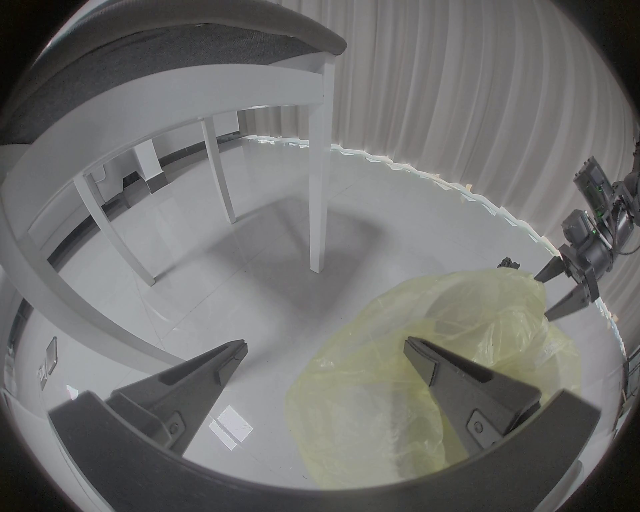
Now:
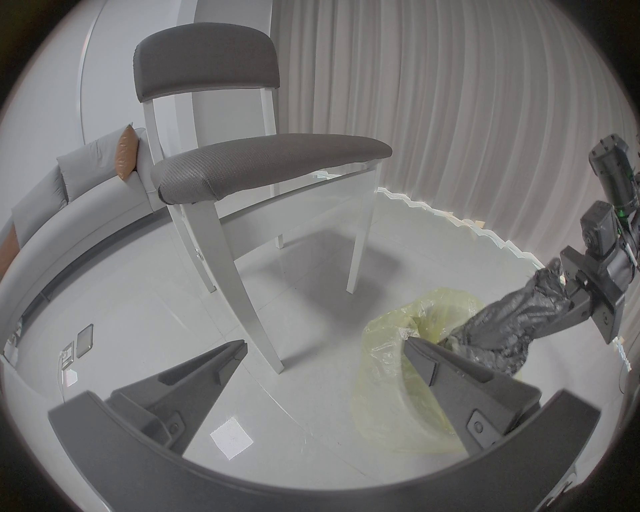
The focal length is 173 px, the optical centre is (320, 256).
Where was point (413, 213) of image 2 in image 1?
[396, 175]
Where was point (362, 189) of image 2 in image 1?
[300, 99]
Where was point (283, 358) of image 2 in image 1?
hidden
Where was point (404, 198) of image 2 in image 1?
[386, 160]
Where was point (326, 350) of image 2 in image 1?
[282, 354]
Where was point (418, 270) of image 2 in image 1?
[404, 238]
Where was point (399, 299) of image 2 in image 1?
[382, 276]
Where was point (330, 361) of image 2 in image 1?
[288, 370]
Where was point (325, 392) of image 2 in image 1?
[282, 413]
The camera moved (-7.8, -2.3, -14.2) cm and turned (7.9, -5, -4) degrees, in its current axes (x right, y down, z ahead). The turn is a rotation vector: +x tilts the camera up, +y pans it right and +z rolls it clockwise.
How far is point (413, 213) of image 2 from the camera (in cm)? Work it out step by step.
Match in image 1: (396, 175)
Lens distortion: too large to triangulate
Depth by eye ≈ 110.9 cm
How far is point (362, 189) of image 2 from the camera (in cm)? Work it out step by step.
Match in image 1: (300, 99)
Lens distortion: too large to triangulate
Depth by eye ≈ 31.4 cm
